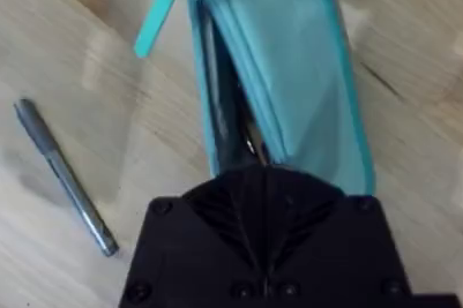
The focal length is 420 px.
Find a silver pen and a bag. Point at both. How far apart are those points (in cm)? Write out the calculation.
Silver pen: pixel (37, 128), depth ≈ 32.5 cm
Bag: pixel (273, 64), depth ≈ 19.7 cm
Gap across the image ≈ 18.0 cm
Depth gap = 32.5 - 19.7 = 12.8 cm
Total distance = √(gap across the image² + depth gap²) = √(18.0² + 12.8²) = 22.1 cm
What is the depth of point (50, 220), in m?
0.36
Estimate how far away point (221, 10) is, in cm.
18.4
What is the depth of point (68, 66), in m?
0.31
